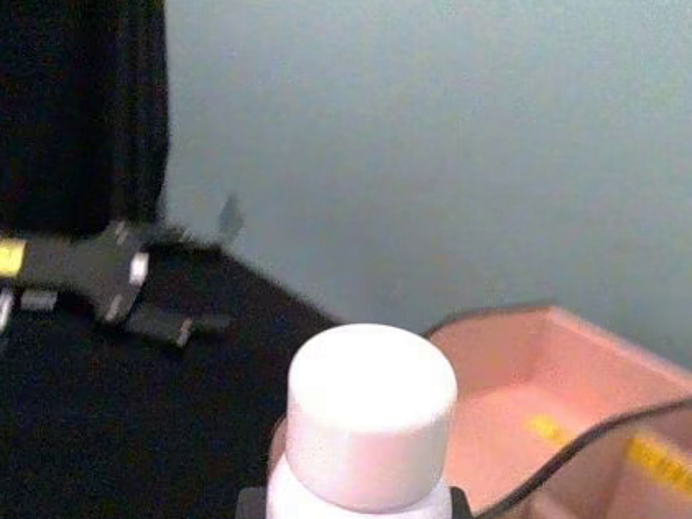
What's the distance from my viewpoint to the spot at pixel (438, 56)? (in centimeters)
That's 56.0 centimeters.
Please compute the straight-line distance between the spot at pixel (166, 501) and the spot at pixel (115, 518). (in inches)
Looks like 1.3 inches.
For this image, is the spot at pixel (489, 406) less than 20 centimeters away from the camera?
No
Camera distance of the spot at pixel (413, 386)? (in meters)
It's 0.119 meters away.
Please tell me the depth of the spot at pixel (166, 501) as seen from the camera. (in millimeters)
The spot at pixel (166, 501) sits about 394 millimeters away.
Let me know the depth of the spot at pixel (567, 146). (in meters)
Roughly 0.471 meters.
